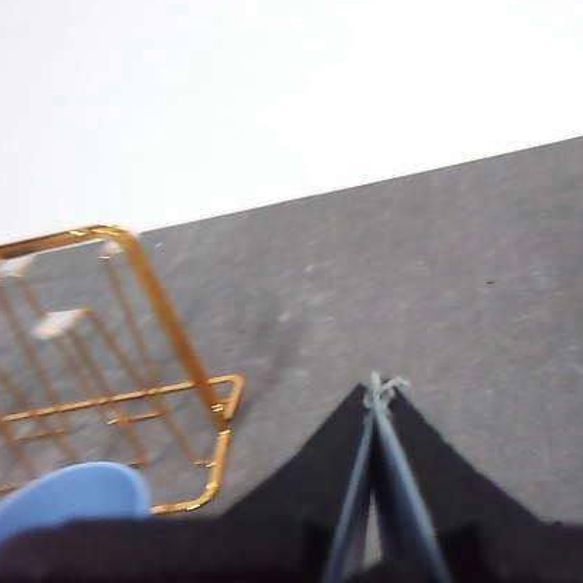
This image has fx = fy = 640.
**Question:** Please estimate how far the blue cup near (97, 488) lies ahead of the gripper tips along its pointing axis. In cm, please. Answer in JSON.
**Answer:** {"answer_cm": 13.2}

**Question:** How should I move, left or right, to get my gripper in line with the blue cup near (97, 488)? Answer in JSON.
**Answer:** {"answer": "left"}

